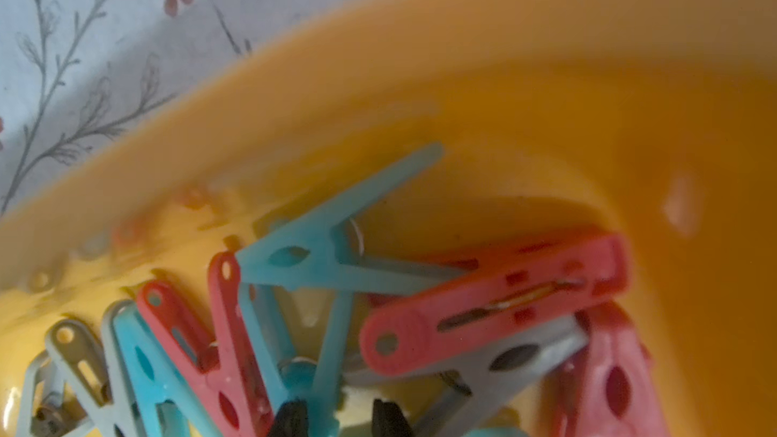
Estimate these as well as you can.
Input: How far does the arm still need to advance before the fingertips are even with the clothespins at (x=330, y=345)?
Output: About 0.9 centimetres.
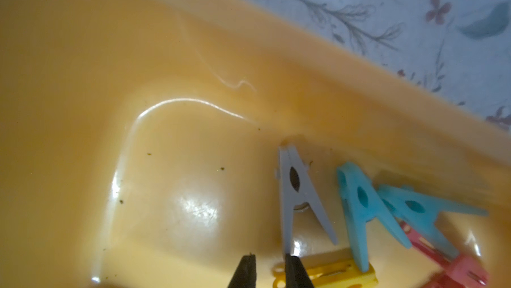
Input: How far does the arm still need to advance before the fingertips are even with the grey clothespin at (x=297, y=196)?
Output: About 2.1 centimetres.
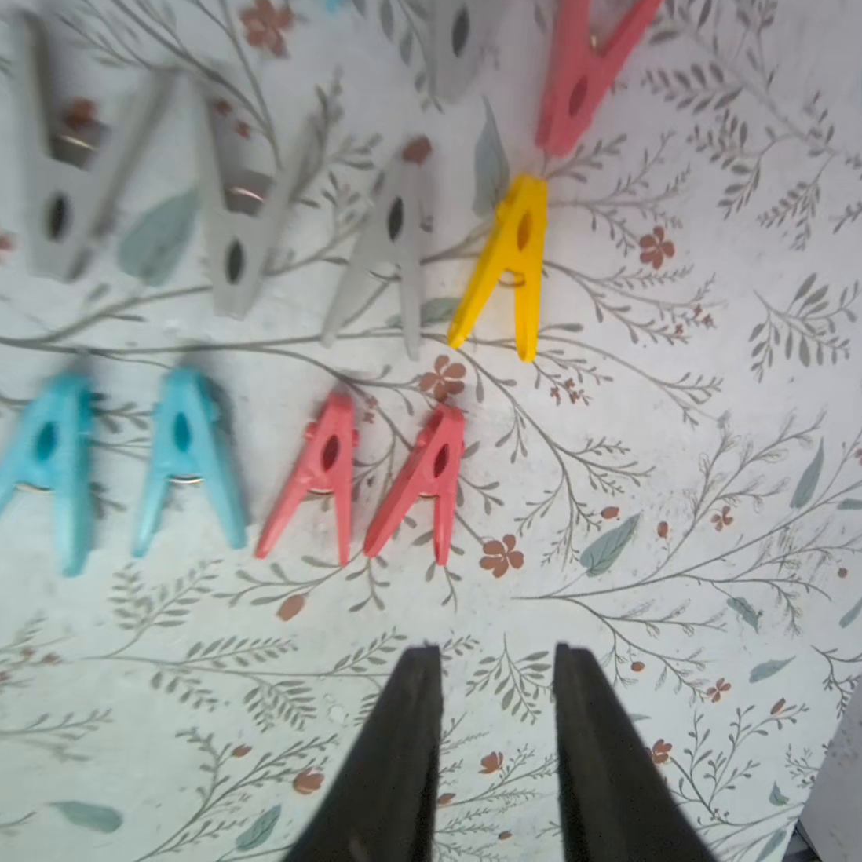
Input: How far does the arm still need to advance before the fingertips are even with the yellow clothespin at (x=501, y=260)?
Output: About 10.1 centimetres.
